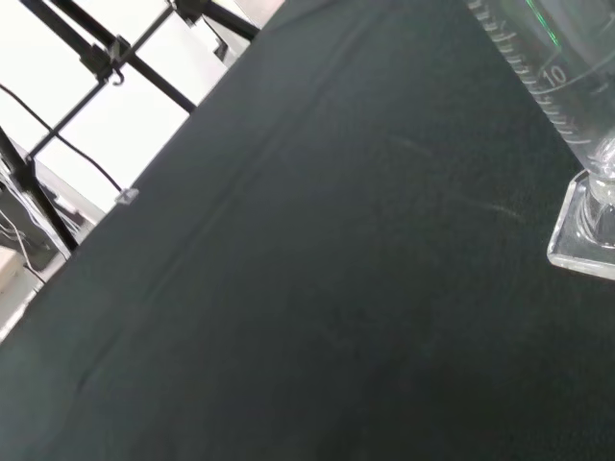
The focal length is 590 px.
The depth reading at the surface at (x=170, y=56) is 3156 mm.
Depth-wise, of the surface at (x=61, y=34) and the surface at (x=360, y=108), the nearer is the surface at (x=360, y=108).
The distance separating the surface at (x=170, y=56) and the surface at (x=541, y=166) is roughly 3170 mm.
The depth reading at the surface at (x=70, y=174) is 2603 mm.
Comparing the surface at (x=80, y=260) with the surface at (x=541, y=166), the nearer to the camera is the surface at (x=541, y=166).
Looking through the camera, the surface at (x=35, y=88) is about 2324 mm away.
